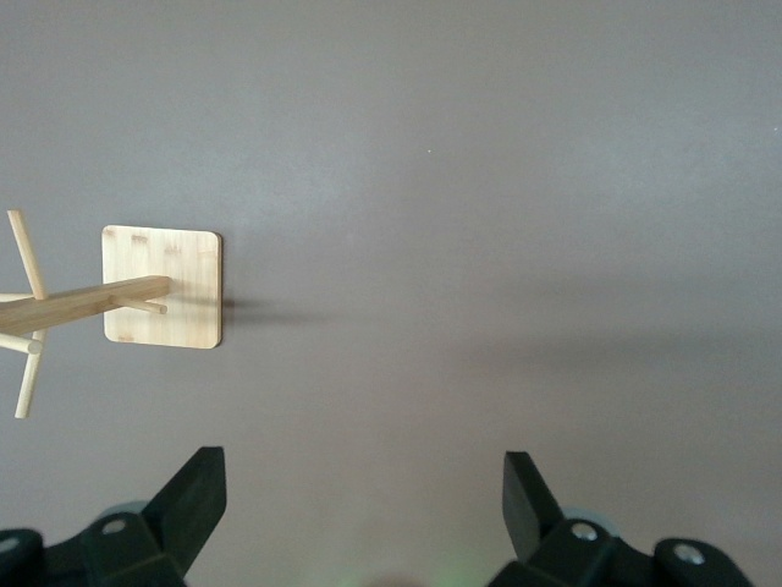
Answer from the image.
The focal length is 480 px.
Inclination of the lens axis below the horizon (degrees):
82
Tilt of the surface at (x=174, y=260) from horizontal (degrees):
1
